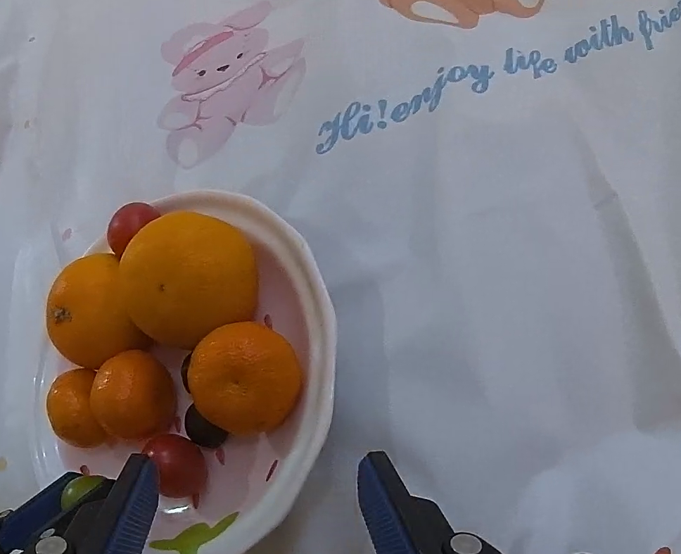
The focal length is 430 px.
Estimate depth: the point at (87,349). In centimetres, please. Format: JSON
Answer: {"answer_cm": 18.5}
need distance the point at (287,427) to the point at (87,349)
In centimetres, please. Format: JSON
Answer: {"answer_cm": 10.8}
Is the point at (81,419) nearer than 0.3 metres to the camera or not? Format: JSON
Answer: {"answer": true}
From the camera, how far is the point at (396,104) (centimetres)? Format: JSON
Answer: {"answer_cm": 19.8}
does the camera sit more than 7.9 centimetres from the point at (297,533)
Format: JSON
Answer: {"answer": true}
